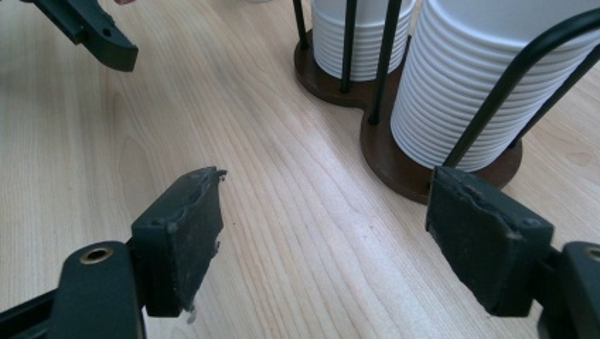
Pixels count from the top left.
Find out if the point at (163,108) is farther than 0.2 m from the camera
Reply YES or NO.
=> YES
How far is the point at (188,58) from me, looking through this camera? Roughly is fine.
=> Roughly 0.30 m
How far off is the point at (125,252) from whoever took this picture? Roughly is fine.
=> Roughly 0.07 m
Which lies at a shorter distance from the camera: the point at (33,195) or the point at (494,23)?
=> The point at (494,23)
